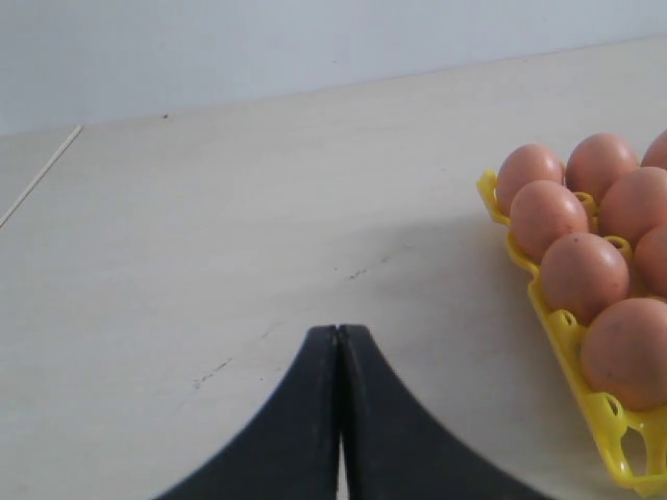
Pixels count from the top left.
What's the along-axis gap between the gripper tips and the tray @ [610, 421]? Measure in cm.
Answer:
7.6 centimeters from the fingertips.
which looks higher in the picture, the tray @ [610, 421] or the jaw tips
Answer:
The jaw tips are higher in the picture.
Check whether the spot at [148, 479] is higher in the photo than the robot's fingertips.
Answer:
No.
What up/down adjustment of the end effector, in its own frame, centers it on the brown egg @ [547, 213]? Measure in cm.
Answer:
Shift 2.2 centimeters down.
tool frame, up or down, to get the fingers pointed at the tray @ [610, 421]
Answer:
Move the gripper down.
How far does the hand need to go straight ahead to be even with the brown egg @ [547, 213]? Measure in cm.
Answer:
The brown egg @ [547, 213] is 17.2 centimeters ahead.
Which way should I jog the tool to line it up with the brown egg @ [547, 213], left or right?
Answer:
Right!
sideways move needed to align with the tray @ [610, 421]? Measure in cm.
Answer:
Should be 11.7 centimeters to the right.
